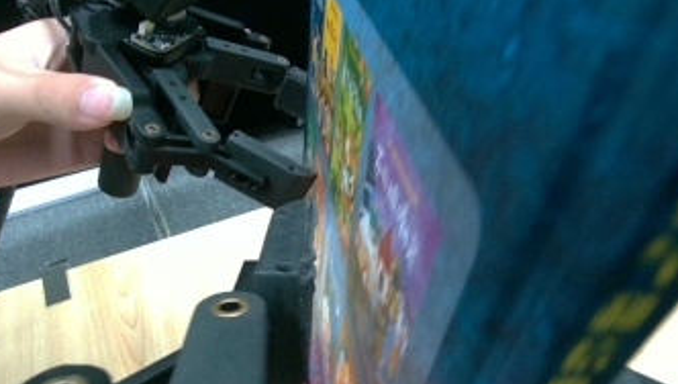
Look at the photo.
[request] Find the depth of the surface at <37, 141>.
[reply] Maybe 22.2 cm.
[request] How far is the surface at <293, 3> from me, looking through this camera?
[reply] Looks like 135.4 cm.
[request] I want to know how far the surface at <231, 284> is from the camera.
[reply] Approximately 41.2 cm.
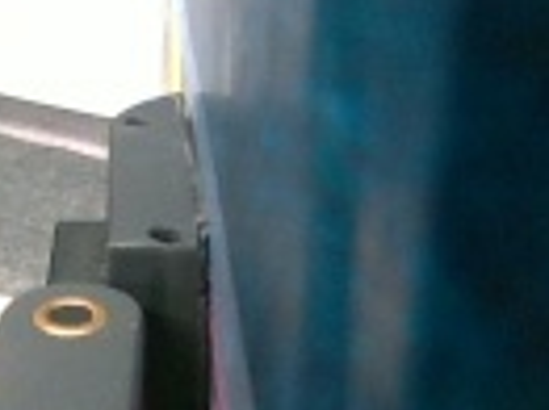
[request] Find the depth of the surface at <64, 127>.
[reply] Maybe 186.7 cm.
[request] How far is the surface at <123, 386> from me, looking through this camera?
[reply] Looks like 7.2 cm.
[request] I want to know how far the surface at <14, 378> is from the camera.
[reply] Approximately 7.1 cm.
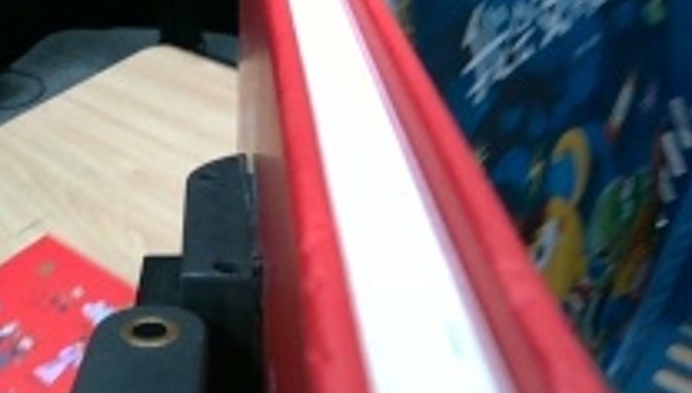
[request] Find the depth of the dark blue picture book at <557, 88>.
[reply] Maybe 31.7 cm.
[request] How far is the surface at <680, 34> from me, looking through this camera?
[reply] Looks like 40.5 cm.
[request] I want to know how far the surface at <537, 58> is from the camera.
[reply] Approximately 29.8 cm.
